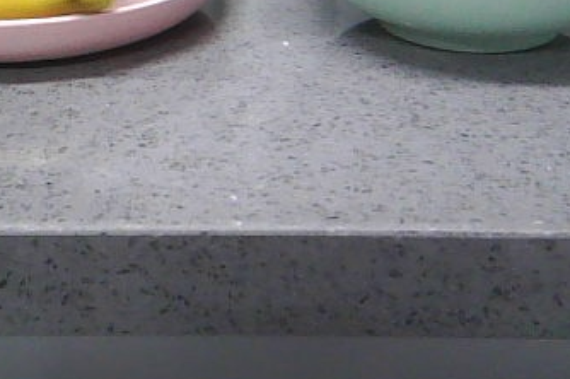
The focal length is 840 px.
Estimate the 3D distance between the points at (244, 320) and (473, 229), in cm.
7.6
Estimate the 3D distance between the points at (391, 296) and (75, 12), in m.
0.168
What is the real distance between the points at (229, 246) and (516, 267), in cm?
8.7
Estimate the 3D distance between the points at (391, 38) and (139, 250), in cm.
18.8
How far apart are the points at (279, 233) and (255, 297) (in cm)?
2.4
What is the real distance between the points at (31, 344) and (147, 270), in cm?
6.6
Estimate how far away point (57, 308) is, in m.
0.261
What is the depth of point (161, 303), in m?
0.260
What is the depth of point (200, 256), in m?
0.254
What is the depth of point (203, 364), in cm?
29.4
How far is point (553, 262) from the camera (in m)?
0.253
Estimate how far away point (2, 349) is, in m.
0.292
